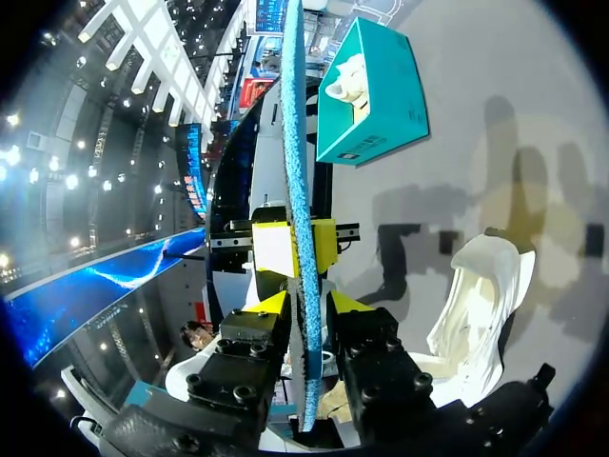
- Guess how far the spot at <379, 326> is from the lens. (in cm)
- about 7.4 cm
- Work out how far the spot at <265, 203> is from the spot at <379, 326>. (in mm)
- about 2523 mm
